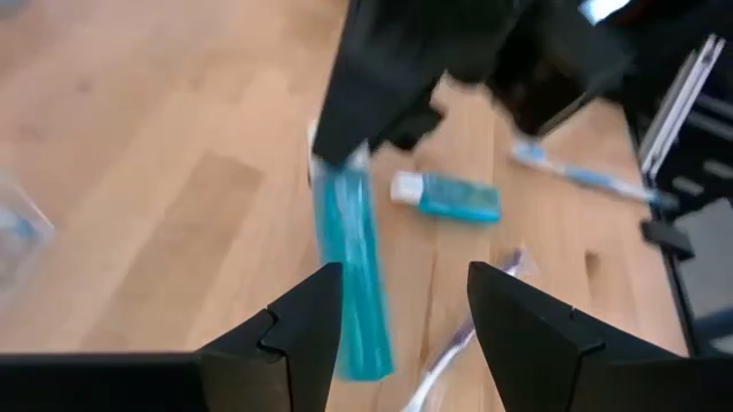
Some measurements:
the point at (467, 322) z-depth (centimetres) ... 25.3
the point at (660, 84) depth estimate (centimetres) ... 44.2
depth at the point at (566, 310) (centimetres) ... 7.4
